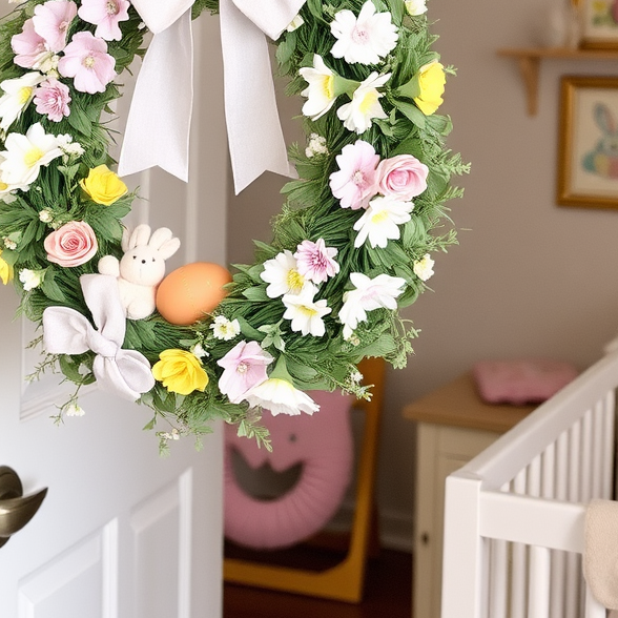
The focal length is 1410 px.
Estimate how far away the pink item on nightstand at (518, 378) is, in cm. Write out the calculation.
Opposite edges: (472, 376), (577, 371)
Actual size ≈ 26.5 cm
Apparent size = √((577 − 472)² + (376 − 371)²) = 105 px
Distance from the camera = focal length × actual size / apparent size = 1410 × 26.5 / 105 = 355.9 cm
